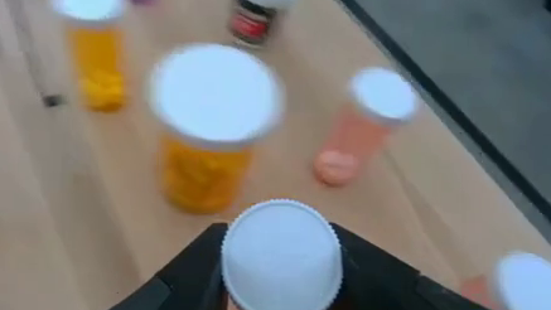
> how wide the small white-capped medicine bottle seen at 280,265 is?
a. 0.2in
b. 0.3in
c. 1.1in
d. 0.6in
c
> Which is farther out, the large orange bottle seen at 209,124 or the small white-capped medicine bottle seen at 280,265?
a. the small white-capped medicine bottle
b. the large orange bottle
b
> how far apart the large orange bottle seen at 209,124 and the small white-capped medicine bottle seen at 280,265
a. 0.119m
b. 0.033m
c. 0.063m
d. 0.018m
c
